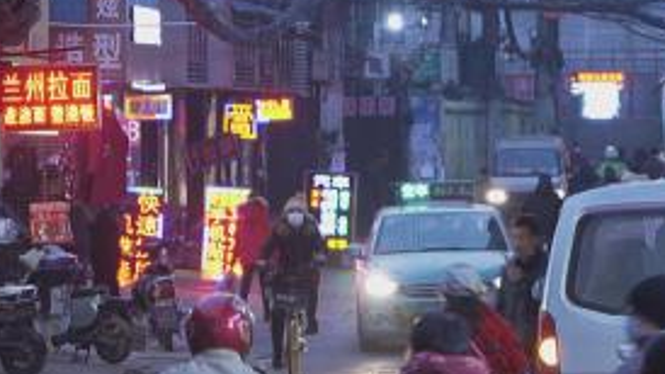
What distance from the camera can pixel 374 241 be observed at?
29.2 m

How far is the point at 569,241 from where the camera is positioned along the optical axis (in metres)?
15.3

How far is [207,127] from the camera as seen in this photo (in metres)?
47.4

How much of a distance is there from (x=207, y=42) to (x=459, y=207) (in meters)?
14.3

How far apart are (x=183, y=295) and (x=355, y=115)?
27.6 m

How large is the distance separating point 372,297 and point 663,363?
20.6 m

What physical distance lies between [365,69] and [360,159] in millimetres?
2453

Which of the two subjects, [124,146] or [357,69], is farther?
[357,69]

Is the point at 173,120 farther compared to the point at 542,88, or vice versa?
the point at 542,88

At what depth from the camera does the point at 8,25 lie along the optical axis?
2127 centimetres

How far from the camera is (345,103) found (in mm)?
61028

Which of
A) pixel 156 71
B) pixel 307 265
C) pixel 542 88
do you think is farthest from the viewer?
pixel 542 88

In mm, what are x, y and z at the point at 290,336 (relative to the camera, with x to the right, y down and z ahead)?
(-416, 1461, 24829)

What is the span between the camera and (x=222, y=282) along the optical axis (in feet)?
96.1

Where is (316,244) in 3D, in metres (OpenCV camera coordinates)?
(-0.17, 0.62, 27.70)

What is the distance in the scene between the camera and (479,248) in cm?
2918

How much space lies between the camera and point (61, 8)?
35.8 meters

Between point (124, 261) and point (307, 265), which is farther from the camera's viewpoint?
point (124, 261)

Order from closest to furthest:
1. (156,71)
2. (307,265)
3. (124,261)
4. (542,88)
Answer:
(307,265) < (124,261) < (156,71) < (542,88)

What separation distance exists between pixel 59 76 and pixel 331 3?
23.2 meters

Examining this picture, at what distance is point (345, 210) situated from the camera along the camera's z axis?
43.2 meters

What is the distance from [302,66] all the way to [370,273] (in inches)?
1034

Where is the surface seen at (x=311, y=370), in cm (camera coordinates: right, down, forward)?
(-22, 193, 2676)
